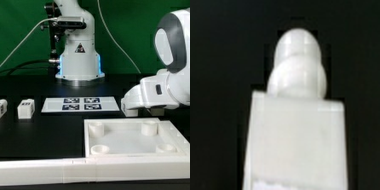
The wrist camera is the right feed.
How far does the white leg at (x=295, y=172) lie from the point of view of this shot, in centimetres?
It's roughly 7.9 centimetres from the lens.
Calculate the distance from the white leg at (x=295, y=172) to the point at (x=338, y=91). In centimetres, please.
Close to 5.8 centimetres.
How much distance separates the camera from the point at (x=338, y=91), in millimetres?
Around 130 millimetres.
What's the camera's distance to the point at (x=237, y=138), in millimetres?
The depth is 117 millimetres.
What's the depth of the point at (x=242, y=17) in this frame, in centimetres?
14.9 centimetres.
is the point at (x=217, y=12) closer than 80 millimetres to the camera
No.
